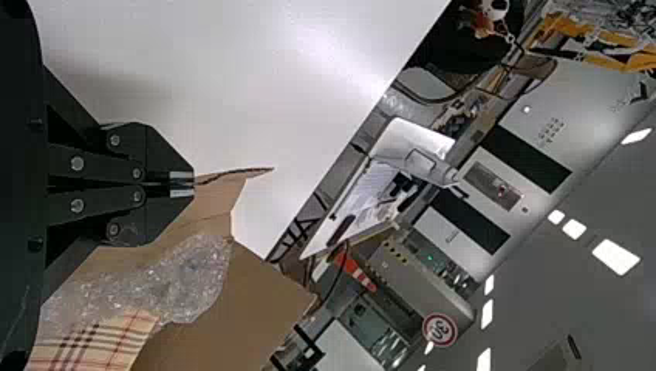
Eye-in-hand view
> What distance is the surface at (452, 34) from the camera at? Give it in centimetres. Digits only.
99.9
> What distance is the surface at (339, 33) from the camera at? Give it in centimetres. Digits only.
37.4
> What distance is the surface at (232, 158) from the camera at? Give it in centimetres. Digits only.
38.4
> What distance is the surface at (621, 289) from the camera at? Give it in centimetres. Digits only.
349.4
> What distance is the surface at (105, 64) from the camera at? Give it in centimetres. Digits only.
22.9
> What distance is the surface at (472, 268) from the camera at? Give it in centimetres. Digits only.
907.2
